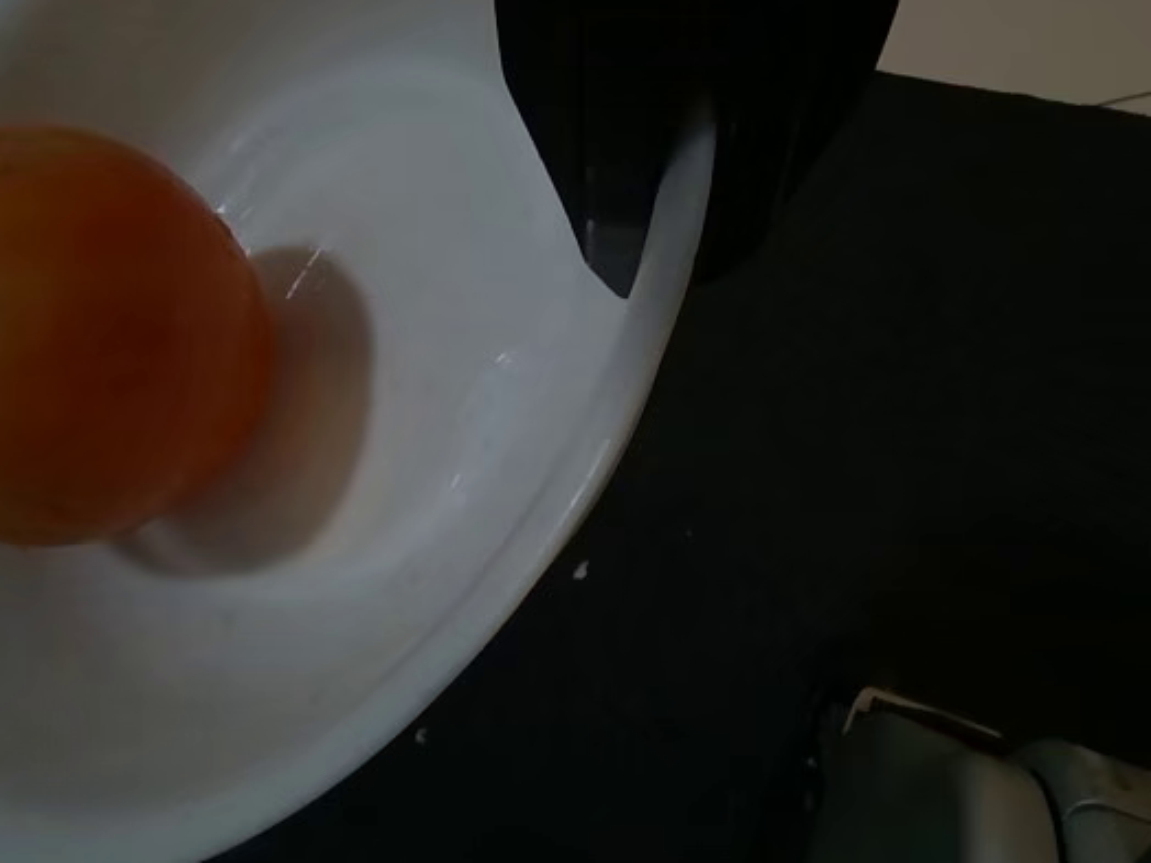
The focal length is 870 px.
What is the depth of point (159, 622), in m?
0.141
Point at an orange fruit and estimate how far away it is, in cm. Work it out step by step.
Location: (71, 337)
Edge pixels: (81, 130), (81, 541)
Size in pixels = 541 − 130 = 411 px
Real size ≈ 6.2 cm
Depth = focal length × real size ÷ size in pixels = 870 × 6.2 ÷ 411 = 13.1 cm
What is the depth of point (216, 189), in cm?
17.6
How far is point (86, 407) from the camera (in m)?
0.121
